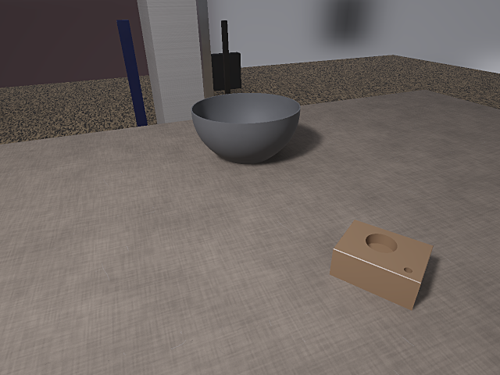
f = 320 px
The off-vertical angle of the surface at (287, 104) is 4°.
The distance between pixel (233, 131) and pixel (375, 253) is 0.237 meters.
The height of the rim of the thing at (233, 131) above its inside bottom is 0.074 meters.
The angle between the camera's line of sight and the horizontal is 30°.
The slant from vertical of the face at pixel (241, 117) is 27°.
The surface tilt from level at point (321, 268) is 0°.
